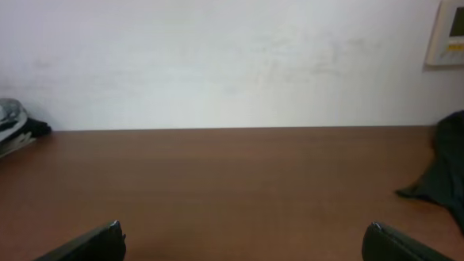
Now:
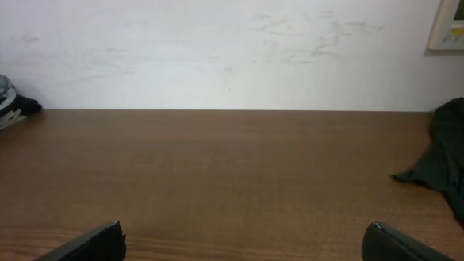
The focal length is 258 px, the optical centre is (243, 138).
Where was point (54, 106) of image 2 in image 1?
[63, 128]
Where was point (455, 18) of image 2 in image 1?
[451, 34]
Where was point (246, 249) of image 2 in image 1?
out of view
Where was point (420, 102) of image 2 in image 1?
[422, 116]
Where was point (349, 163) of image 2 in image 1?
[353, 179]
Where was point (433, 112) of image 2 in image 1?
[435, 125]
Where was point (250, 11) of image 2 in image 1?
[251, 33]
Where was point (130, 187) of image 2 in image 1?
[137, 208]
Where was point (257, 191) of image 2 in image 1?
[262, 210]
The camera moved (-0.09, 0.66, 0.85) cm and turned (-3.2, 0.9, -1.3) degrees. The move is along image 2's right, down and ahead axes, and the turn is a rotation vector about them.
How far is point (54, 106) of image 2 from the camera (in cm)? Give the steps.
Same point in image 1: (63, 128)
Lens distortion: small
Without the rotation = (63, 128) rotated by (3.2, -0.9, 1.3) degrees = (57, 109)
Shift in x = 57 - 54 = 3 px, too small to triangulate
Estimated depth: about 65.9 cm
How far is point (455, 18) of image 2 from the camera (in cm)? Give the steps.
Same point in image 1: (451, 34)
Lens distortion: small
Without the rotation = (451, 34) rotated by (3.2, -0.9, 1.3) degrees = (452, 23)
Shift in y = 23 - 18 = 5 px, too small to triangulate
Estimated depth: about 49.0 cm
